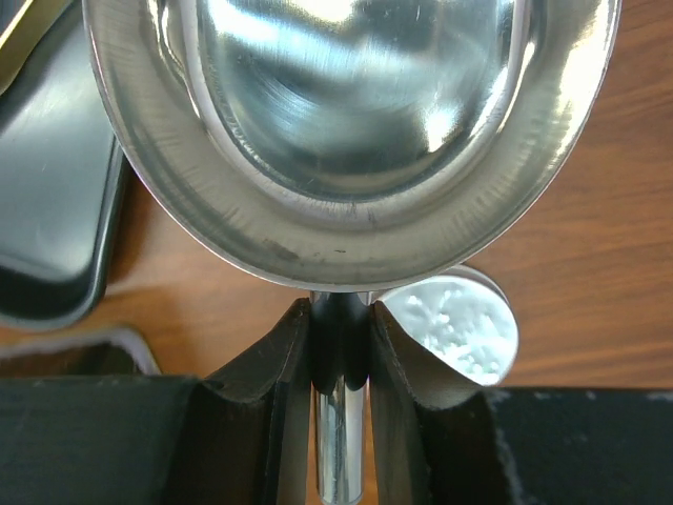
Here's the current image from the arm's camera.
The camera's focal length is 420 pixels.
Q1. Is the spot at pixel <369, 116> nearer to the point the photo was taken from than the spot at pixel <116, 170>? True or false?
A1. True.

Q2. Guess how far the spot at pixel <178, 79> is from the lens. (in centimeters) A rough figure will do. Don't use digits.
A2. Eleven centimetres.

Q3. Which is at a greater distance from the camera, the spot at pixel <259, 447> or the spot at pixel <196, 413>?
A3. The spot at pixel <259, 447>.

